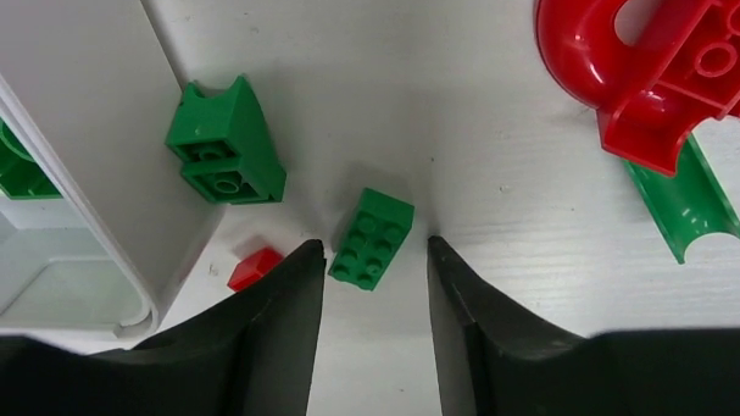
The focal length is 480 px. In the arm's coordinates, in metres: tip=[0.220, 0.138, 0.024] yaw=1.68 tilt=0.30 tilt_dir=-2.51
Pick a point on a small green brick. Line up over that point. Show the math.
Small green brick: at (372, 238)
Where the gripper would land: (375, 247)
Error right in the picture ≈ 0.000 m
Error up in the picture ≈ 0.009 m
Picture right, in the arm's axes = (cos(yaw), sin(yaw)) = (cos(1.68), sin(1.68)) = (-0.109, 0.994)
Picture up, in the arm's axes = (-sin(yaw), cos(yaw)) = (-0.994, -0.109)
Move = error right · picture right + error up · picture up = 0.000 · (-0.109, 0.994) + 0.009 · (-0.994, -0.109) = (-0.009, -0.001) m
New position = tip + move = (0.220, 0.138) + (-0.009, -0.001) = (0.211, 0.137) m
Distance to move = √((-0.009)² + (-0.001)²) = 0.009 m
Lined up already (within 0.02 m)? 0.009 < 0.02, so yes
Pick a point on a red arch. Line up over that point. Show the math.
Red arch: at (665, 25)
Where the gripper would land: (375, 247)
Error right in the picture ≈ 0.059 m
Error up in the picture ≈ 0.074 m
Picture right, in the arm's axes = (cos(yaw), sin(yaw)) = (cos(1.68), sin(1.68)) = (-0.109, 0.994)
Picture up, in the arm's axes = (-sin(yaw), cos(yaw)) = (-0.994, -0.109)
Move = error right · picture right + error up · picture up = 0.059 · (-0.109, 0.994) + 0.074 · (-0.994, -0.109) = (-0.080, 0.051) m
New position = tip + move = (0.220, 0.138) + (-0.080, 0.051) = (0.140, 0.189) m
Distance to move = √((-0.080)² + 0.051²) = 0.095 m
Lined up already (within 0.02 m)? 0.095 ≥ 0.02, so no
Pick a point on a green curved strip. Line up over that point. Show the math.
Green curved strip: at (685, 201)
Where the gripper would land: (375, 247)
Error right in the picture ≈ 0.077 m
Error up in the picture ≈ 0.032 m
Picture right, in the arm's axes = (cos(yaw), sin(yaw)) = (cos(1.68), sin(1.68)) = (-0.109, 0.994)
Picture up, in the arm's axes = (-sin(yaw), cos(yaw)) = (-0.994, -0.109)
Move = error right · picture right + error up · picture up = 0.077 · (-0.109, 0.994) + 0.032 · (-0.994, -0.109) = (-0.040, 0.073) m
New position = tip + move = (0.220, 0.138) + (-0.040, 0.073) = (0.180, 0.211) m
Distance to move = √((-0.040)² + 0.073²) = 0.083 m
Lined up already (within 0.02 m)? 0.083 ≥ 0.02, so no
